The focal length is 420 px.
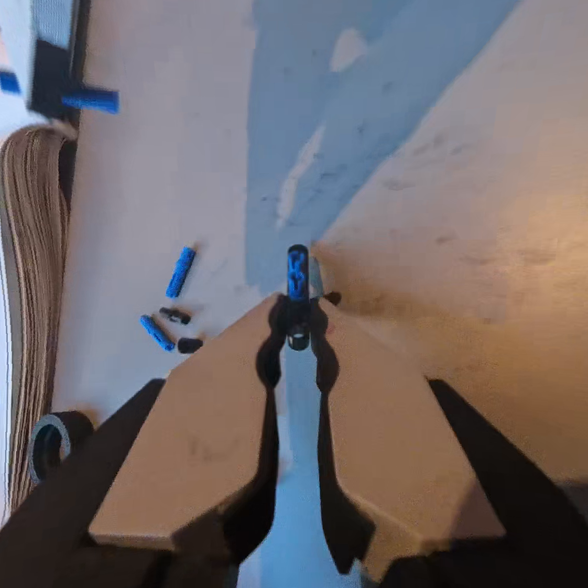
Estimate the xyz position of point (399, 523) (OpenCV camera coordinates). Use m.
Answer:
(0.017, 0.036, 0.062)

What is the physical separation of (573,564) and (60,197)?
0.283m

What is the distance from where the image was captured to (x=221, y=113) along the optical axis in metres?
0.201

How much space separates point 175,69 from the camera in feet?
0.737

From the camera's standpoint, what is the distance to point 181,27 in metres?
0.227

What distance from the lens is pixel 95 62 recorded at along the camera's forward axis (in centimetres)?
27.0

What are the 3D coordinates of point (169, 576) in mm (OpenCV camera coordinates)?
(-17, 40, 55)

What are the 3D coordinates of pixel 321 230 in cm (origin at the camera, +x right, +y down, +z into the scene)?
(1.1, -2.2, 16.0)

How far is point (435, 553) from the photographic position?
2.30 inches

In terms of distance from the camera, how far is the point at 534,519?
6.2 centimetres

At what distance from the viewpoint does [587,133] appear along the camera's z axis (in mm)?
118

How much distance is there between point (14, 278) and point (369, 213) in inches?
7.89

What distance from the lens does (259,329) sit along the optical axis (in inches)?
4.40

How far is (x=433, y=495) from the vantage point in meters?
0.066
